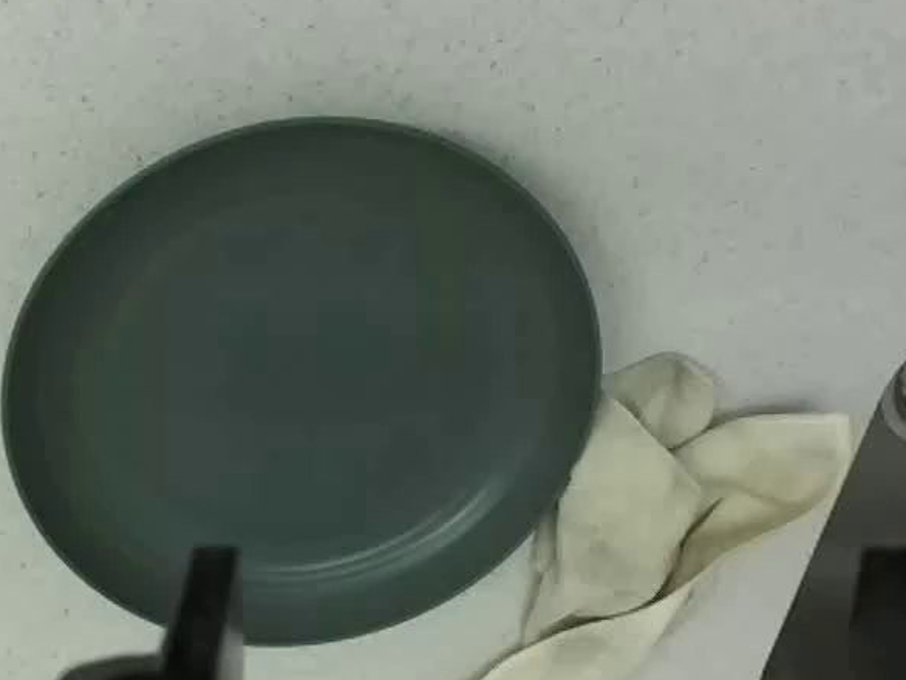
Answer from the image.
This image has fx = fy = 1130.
### Is it false that the round dark-green plate at [302, 380] sits left of the photo's centre?
no

### To centre the round dark-green plate at [302, 380], which direction would be counterproductive to pan, left or right?
right

